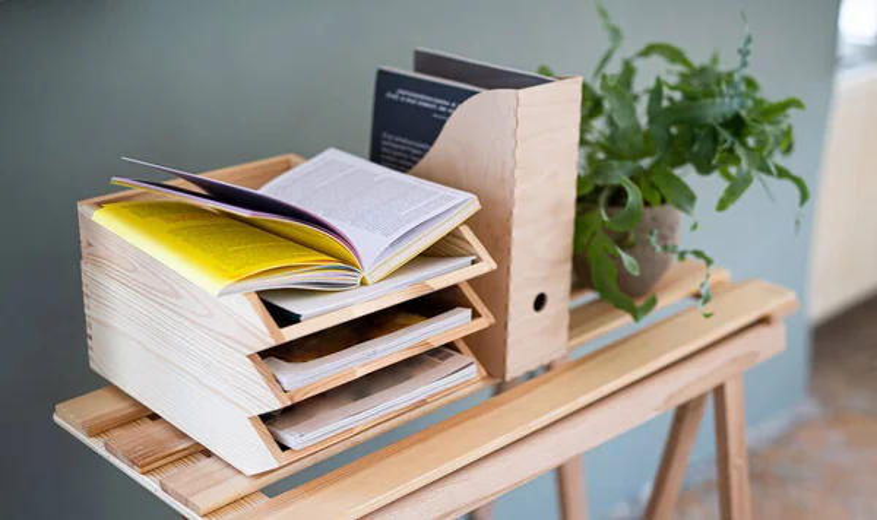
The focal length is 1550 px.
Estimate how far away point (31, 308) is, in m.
1.676
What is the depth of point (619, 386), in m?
1.630
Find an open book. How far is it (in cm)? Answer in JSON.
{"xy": [290, 225], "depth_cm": 142.5}
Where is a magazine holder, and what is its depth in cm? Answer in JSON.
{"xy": [518, 212], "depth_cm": 153.9}
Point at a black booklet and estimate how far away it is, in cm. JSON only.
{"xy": [430, 101], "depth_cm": 157.0}
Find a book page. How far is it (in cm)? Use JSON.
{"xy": [205, 243], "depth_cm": 139.8}
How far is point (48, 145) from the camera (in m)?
1.637
